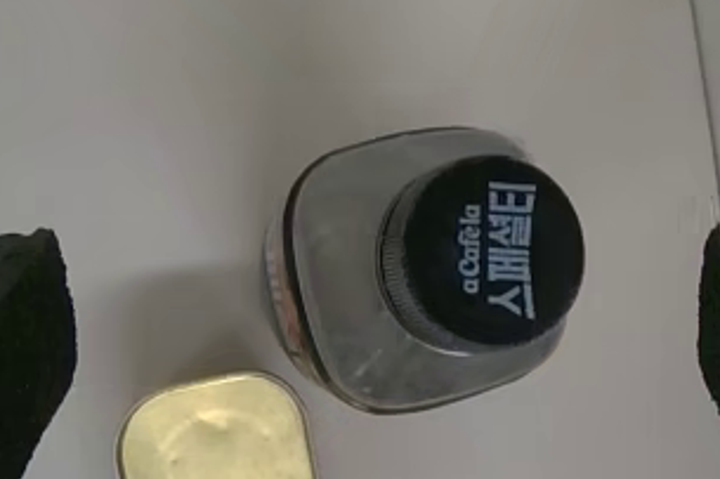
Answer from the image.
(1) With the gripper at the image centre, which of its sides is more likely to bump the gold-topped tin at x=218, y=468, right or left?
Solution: Left
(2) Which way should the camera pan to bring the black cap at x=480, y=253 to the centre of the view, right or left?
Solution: Right
